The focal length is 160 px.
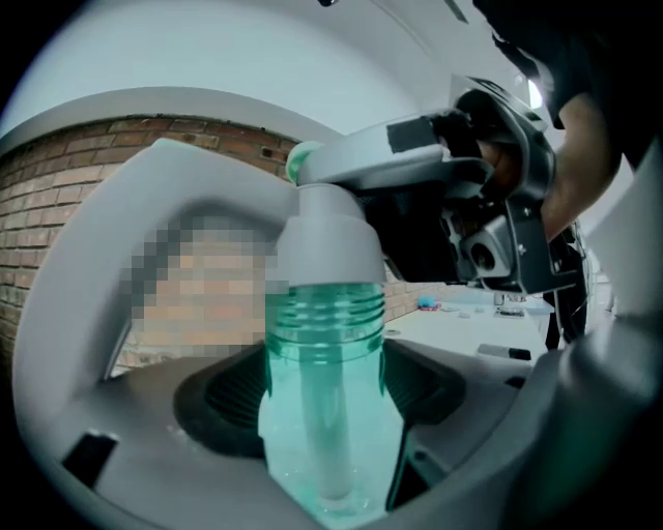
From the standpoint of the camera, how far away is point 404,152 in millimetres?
68

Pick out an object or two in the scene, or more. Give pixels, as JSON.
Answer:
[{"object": "bottle", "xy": [323, 414]}]

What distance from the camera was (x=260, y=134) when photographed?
398 millimetres

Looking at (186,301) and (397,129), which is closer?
(397,129)

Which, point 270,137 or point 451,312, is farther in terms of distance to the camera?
point 451,312

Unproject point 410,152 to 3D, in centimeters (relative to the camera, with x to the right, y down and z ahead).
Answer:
(4.4, -6.0, 6.7)

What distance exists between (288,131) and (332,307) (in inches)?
21.92

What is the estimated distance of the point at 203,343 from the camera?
290mm

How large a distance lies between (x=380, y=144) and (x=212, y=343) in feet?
1.510

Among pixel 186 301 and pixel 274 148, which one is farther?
pixel 274 148

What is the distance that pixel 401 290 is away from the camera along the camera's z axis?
74.8 centimetres

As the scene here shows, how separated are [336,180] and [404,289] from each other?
2.635ft

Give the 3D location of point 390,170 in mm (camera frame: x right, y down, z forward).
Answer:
(34, -53, 76)

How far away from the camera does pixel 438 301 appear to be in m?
0.998

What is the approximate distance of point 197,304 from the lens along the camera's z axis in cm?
29.0

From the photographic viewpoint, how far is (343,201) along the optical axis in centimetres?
8.6

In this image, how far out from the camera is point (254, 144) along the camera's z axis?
1.273ft

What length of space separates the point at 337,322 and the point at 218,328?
39.9 centimetres
